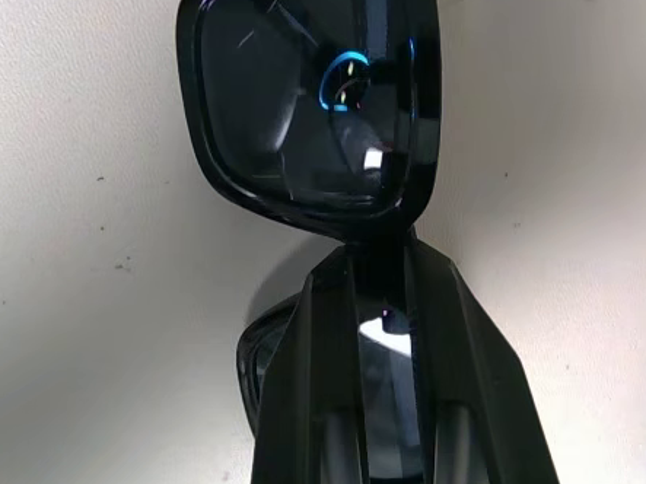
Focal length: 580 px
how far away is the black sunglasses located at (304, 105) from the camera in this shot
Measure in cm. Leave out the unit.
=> 12.2
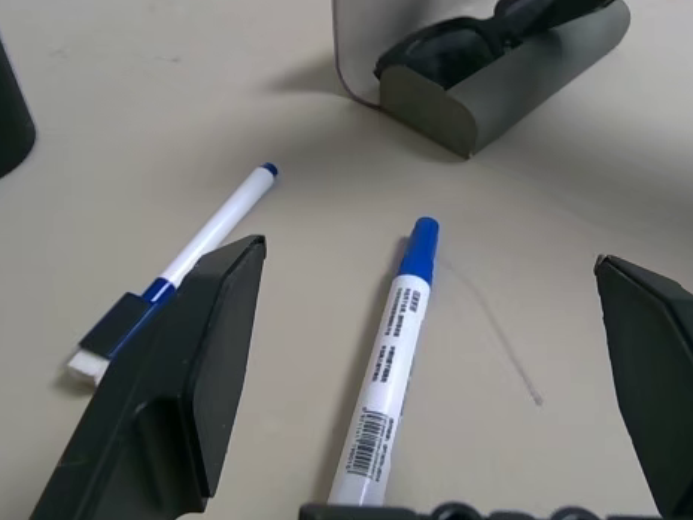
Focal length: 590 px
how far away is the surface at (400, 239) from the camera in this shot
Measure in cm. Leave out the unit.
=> 24.5
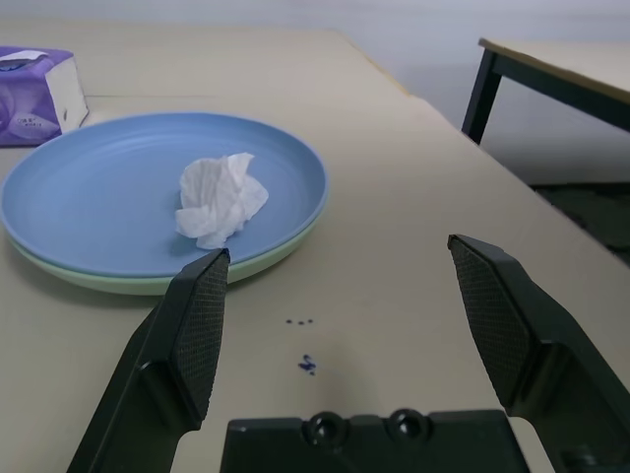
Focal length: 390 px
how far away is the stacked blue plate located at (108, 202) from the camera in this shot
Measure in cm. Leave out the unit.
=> 26.8
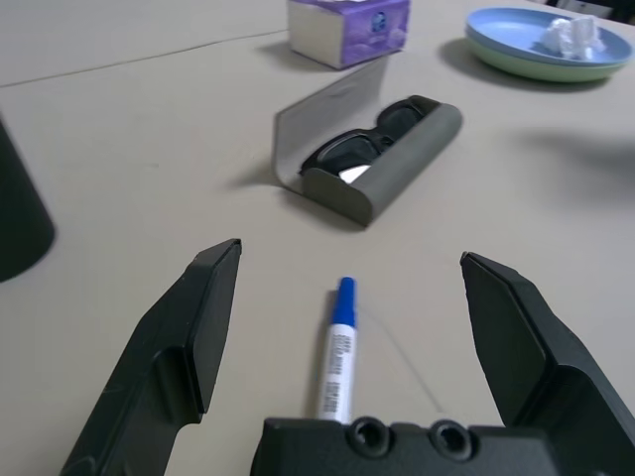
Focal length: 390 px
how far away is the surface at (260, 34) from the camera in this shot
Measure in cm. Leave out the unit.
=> 51.4
